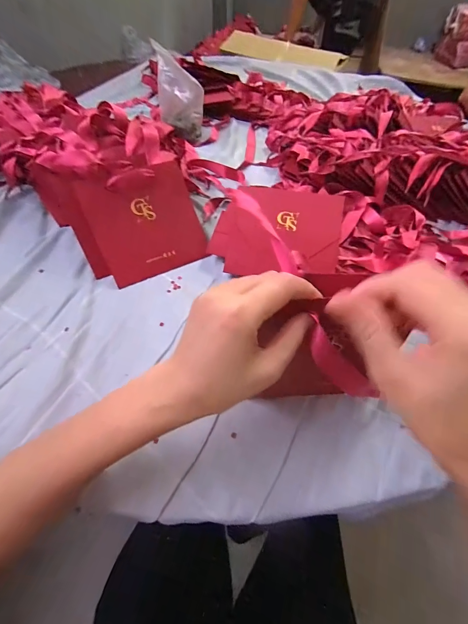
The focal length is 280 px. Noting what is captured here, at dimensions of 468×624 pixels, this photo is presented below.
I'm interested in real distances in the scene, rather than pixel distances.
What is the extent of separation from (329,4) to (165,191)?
254.0cm

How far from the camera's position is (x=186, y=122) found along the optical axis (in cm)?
61.4

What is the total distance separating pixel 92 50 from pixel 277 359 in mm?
1578

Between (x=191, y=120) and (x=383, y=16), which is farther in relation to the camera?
(x=383, y=16)

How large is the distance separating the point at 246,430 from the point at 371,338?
0.166m

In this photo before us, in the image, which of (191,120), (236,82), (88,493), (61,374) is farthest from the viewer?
(236,82)

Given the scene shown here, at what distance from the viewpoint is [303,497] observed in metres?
0.248

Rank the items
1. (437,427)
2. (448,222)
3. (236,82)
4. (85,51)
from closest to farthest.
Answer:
(437,427) → (448,222) → (236,82) → (85,51)

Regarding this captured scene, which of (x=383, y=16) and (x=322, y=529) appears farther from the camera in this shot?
(x=383, y=16)

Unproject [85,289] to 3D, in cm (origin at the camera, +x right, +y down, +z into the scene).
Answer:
(-19.1, -2.8, 36.5)

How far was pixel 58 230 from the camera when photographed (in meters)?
0.431

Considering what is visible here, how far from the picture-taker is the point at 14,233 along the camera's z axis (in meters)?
0.417

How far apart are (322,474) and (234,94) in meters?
0.829

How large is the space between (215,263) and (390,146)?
362mm

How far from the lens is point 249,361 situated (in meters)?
0.172

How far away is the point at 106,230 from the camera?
373 millimetres

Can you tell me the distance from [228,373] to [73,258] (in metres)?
0.338

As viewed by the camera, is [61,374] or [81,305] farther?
[81,305]

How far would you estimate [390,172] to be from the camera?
0.474m

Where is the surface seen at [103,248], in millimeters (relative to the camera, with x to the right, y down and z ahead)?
(-171, -83, 372)

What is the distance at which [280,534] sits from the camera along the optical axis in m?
0.483

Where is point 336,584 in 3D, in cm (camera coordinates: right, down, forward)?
(15.6, 41.6, 43.3)

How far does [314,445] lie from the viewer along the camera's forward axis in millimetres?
271
